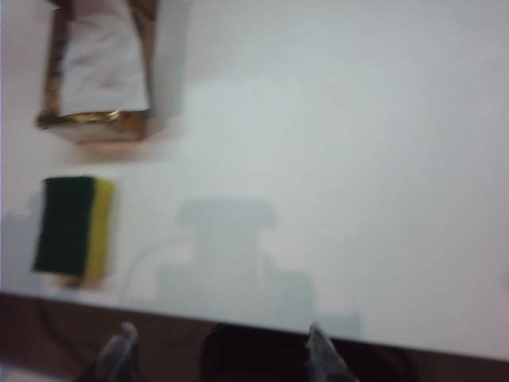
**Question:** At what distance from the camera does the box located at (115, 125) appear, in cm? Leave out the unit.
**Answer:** 34.8

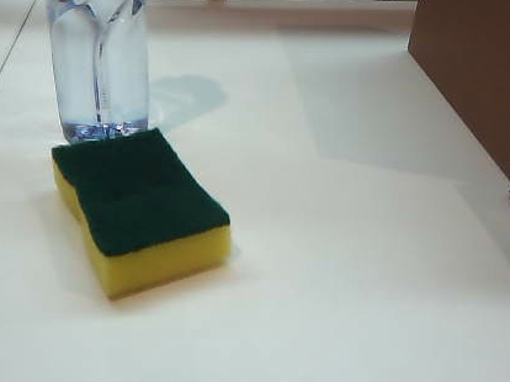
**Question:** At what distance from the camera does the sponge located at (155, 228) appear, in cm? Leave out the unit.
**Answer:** 28.3

